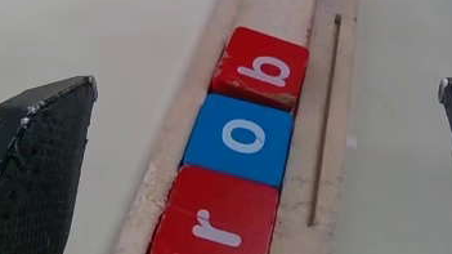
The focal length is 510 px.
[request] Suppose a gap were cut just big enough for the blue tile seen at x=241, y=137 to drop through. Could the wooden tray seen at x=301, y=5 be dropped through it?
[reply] No
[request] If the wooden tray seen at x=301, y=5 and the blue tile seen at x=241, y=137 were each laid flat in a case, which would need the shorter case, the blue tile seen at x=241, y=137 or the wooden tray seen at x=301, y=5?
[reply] The blue tile
